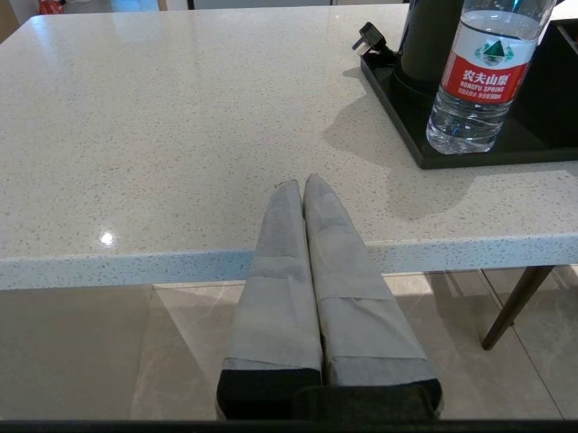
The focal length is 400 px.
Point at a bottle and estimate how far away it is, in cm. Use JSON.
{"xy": [504, 18], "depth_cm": 28.4}
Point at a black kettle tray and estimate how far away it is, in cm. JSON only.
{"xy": [520, 147], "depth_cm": 37.9}
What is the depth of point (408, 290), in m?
1.32
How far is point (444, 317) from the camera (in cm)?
124.3
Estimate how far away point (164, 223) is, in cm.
32.3
